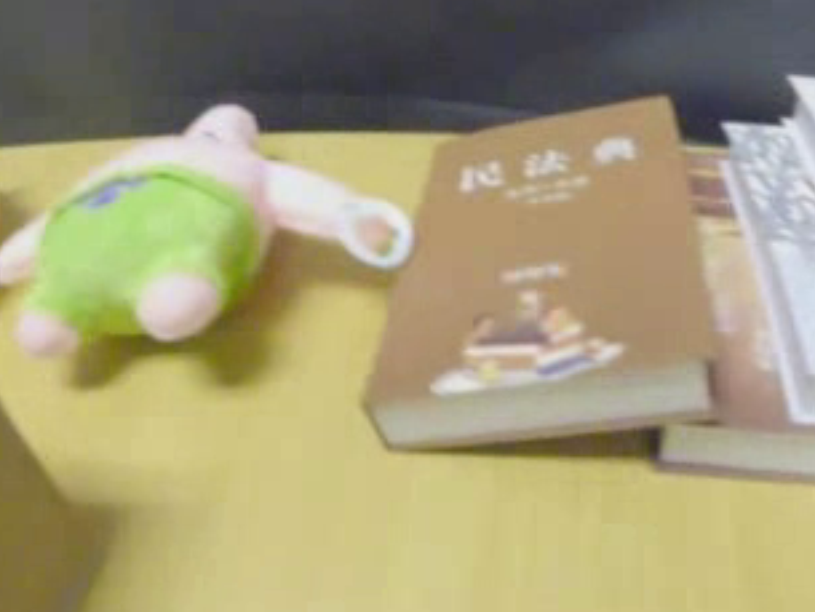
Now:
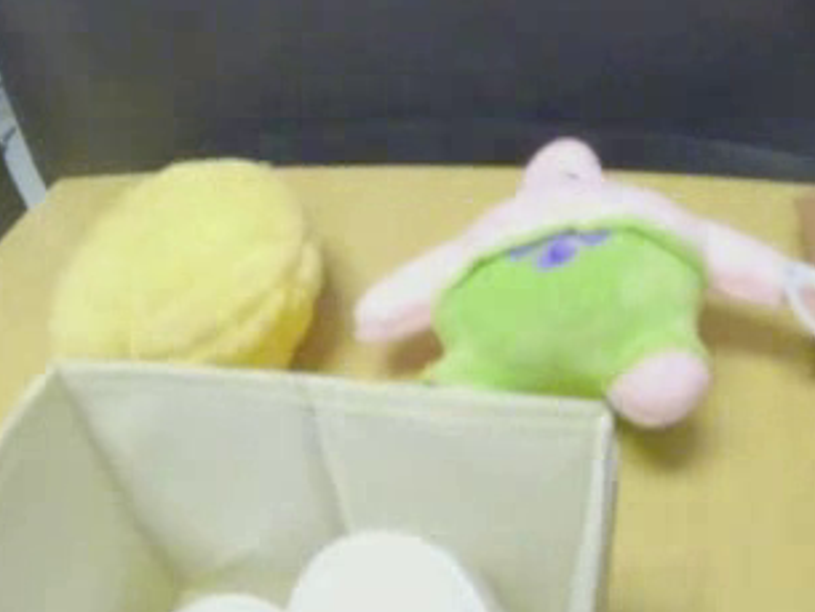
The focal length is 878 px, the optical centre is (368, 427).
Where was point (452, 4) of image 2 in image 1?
out of view
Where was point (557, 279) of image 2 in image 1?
[103, 218]
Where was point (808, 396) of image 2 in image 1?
[381, 324]
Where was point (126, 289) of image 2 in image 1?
out of view
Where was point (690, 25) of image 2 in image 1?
out of view
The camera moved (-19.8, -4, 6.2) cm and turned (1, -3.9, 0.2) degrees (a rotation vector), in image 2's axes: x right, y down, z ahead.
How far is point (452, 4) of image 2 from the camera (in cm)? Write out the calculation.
In image 1: out of view, so can't triangulate
Estimated depth ~ 62.6 cm
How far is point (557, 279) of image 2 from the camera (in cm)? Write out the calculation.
In image 1: (103, 218)
Lens distortion: too large to triangulate
Estimated depth ~ 38.9 cm
